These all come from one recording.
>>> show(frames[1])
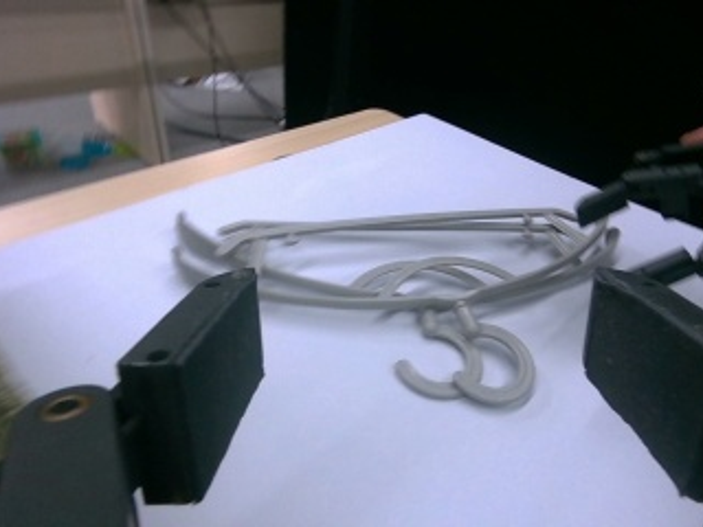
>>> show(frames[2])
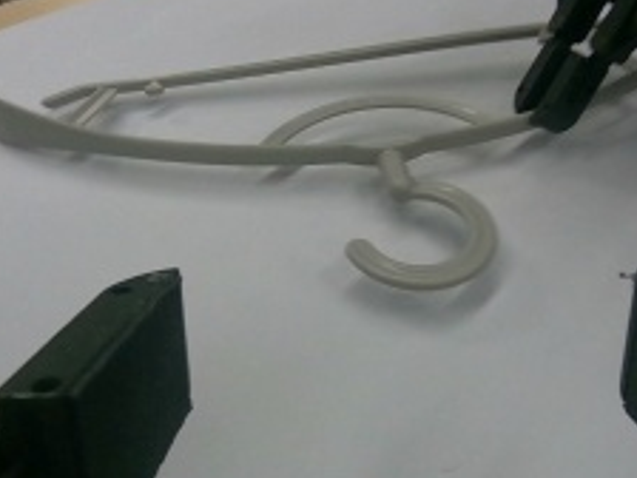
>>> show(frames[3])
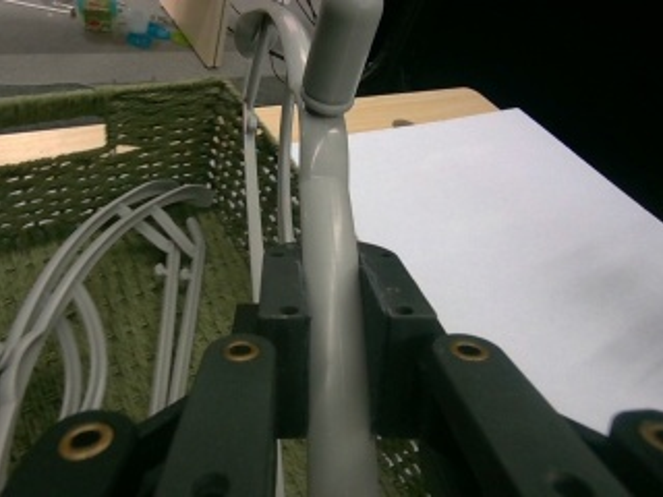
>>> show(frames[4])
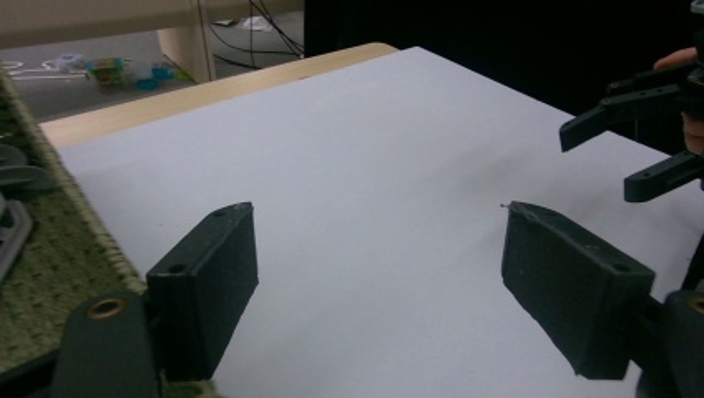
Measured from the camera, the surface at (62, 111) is 150.0 centimeters away.
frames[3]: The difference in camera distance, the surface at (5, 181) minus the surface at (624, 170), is -85.0 centimeters.
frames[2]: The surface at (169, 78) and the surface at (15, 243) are 14.3 centimeters apart.
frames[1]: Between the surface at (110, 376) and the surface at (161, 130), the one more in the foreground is the surface at (110, 376).
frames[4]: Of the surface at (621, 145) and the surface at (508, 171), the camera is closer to the surface at (508, 171).
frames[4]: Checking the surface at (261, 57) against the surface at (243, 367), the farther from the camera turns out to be the surface at (261, 57).
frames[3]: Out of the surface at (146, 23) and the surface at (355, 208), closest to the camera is the surface at (355, 208).
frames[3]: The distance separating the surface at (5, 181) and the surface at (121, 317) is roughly 12.2 centimeters.
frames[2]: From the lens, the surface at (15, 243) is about 27.6 centimeters away.
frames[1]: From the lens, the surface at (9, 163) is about 175.7 centimeters away.
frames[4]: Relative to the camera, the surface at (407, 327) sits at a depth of 26.0 centimeters.
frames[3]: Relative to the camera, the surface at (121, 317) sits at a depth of 30.5 centimeters.
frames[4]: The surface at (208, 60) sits 162.0 centimeters from the camera.
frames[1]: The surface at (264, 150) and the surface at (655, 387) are 58.5 centimeters apart.
